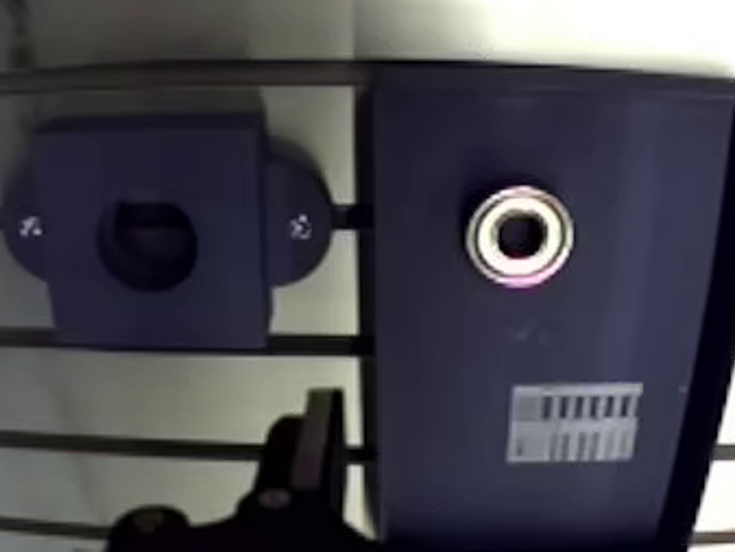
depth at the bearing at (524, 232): 11 in.
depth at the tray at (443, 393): 12 in.
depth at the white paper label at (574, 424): 12 in.
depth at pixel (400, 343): 12 in.
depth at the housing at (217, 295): 11 in.
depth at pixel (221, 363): 12 in.
